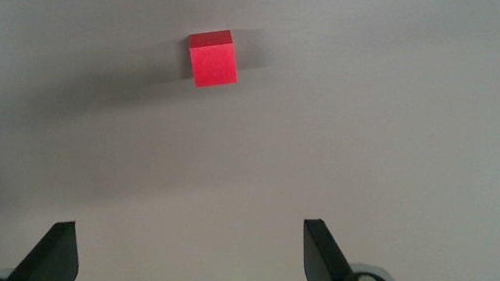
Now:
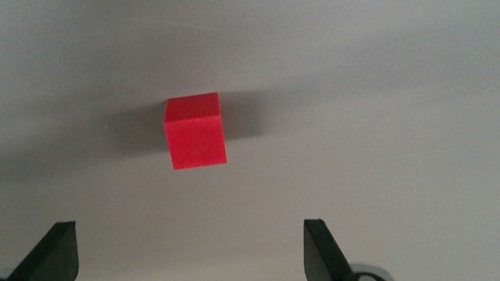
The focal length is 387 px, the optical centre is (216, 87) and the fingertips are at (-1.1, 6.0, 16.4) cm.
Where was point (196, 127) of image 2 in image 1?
[214, 52]
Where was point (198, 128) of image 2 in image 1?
[216, 52]
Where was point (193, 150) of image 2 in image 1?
[212, 71]
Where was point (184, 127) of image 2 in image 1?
[205, 51]
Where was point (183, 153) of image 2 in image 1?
[204, 73]
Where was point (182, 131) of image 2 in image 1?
[203, 55]
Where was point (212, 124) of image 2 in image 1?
[228, 49]
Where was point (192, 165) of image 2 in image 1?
[211, 84]
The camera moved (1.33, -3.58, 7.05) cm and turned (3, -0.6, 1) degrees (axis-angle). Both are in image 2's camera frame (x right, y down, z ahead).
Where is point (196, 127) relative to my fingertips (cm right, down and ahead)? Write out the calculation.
Match in image 1: (214, 52)
Lens distortion: small
Corrected for the turn = (214, 52) rotated by (-3, 0.6, -1) degrees = (218, 72)
Parallax in y = 72 − 127 = -55 px
Pixels from centre = 72 − 87 = -15 px
Depth = (focal length × move down − pixels from centre × move ahead) / parallax = (387 × (-3.58) − (-15) × 7.05) / (-55) = (-1385.46 − (-105.75)) / (-55) = -1279.71 / (-55) = 23.3 cm
Right of the camera = (x − centre x) × depth / focal length = (196 − 216) × 23.3 / 387 = -1.2 cm
Down from the camera = (y − centre y) × depth / focal length = (127 − 87) × 23.3 / 387 = 2.4 cm
From the fingertips = (right, down, depth) − fingertips = (-1.2, 2.4, 23.3) − (-1.1, 6.0, 16.4) = (-0.1, -3.6, 6.9) cm
Between the fingers? no
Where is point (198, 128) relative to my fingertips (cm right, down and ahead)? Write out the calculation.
Match in image 1: (216, 52)
Lens distortion: small
Corrected for the turn = (216, 52) rotated by (-3, 0.6, -1) degrees = (220, 72)
Parallax in y = 72 − 128 = -56 px
Pixels from centre = 72 − 87 = -15 px
Depth = (focal length × move down − pixels from centre × move ahead) / parallax = (387 × (-3.58) − (-15) × 7.05) / (-56) = (-1385.46 − (-105.75)) / (-56) = -1279.71 / (-56) = 22.9 cm
Right of the camera = (x − centre x) × depth / focal length = (198 − 216) × 22.9 / 387 = -1.1 cm
Down from the camera = (y − centre y) × depth / focal length = (128 − 87) × 22.9 / 387 = 2.4 cm
From the fingertips = (right, down, depth) − fingertips = (-1.1, 2.4, 22.9) − (-1.1, 6.0, 16.4) = (0.0, -3.6, 6.5) cm
Between the fingers? no
